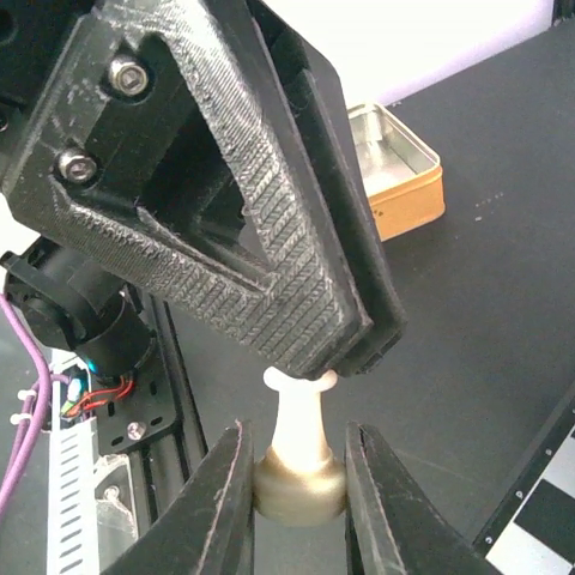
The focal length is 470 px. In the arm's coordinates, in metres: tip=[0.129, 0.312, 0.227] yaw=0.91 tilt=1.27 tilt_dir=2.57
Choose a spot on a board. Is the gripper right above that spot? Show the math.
Board: at (560, 524)
Where the gripper would land: (298, 452)
Gap right in the picture ≈ 0.088 m
Gap up in the picture ≈ 0.046 m (as if seen from straight overhead; perspective puts the point's pixel below the landing spot)
Picture right, in the arm's axes = (cos(yaw), sin(yaw)) = (cos(0.91), sin(0.91)) = (0.614, 0.790)
Picture up, in the arm's axes = (-sin(yaw), cos(yaw)) = (-0.790, 0.614)
Move = gap right × picture right + gap up × picture up = 0.088 × (0.614, 0.790) + 0.046 × (-0.790, 0.614) = (0.018, 0.098) m
Target = tip + move = (0.129, 0.312) + (0.018, 0.098) = (0.147, 0.410) m
Length of the move = √(0.018² + 0.098²) = 0.100 m
Lined up (within 0.02 m)? 0.100 ≥ 0.02, so no
